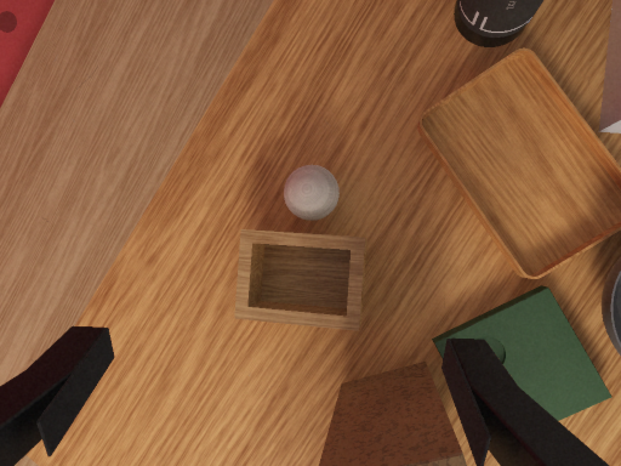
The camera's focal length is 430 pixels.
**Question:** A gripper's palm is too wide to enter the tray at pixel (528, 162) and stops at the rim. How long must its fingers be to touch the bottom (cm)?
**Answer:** around 1.3 centimetres

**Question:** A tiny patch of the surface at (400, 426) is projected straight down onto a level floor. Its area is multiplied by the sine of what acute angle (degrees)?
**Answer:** around 0 deg

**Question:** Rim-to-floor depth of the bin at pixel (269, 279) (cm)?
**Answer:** around 3.4 centimetres

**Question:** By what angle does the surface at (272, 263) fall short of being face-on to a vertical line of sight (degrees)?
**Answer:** around 0 deg

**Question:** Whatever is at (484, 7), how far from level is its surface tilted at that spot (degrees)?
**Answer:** around 90 deg

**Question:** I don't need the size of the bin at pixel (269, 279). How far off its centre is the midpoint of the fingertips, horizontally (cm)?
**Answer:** around 2.6 centimetres

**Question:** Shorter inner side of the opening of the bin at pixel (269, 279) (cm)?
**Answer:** around 4.3 centimetres

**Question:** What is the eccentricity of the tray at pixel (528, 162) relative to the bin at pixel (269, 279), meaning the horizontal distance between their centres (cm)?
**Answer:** around 17.2 centimetres

